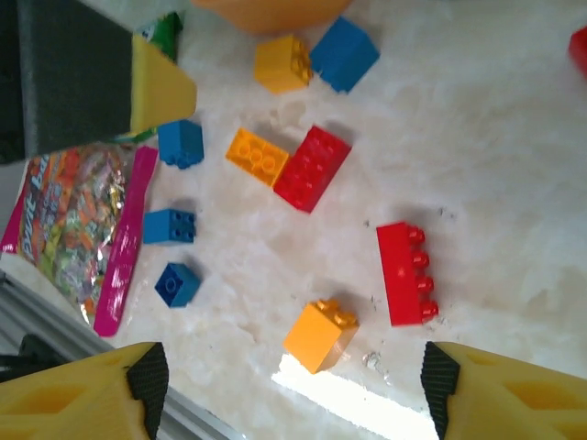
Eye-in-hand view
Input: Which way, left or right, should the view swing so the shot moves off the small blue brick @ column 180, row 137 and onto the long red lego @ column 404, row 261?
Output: Right.
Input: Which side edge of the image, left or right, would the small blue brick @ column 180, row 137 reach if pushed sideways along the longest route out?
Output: Right.
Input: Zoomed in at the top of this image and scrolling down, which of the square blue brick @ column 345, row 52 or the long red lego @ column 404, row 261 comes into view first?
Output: The square blue brick.
